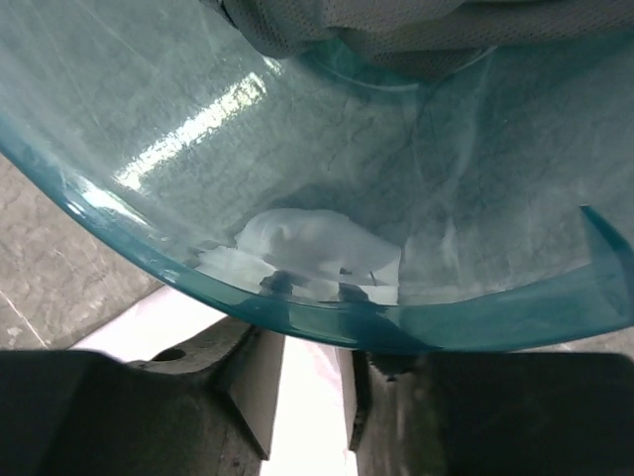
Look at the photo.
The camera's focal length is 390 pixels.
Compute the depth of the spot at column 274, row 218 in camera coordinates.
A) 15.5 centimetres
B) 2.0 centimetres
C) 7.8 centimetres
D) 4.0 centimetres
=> A)
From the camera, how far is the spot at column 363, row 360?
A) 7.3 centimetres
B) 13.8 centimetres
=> A)
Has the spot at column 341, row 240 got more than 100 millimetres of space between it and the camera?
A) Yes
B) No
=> A)
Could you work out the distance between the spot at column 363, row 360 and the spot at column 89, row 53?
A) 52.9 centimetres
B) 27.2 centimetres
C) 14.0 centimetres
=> C)
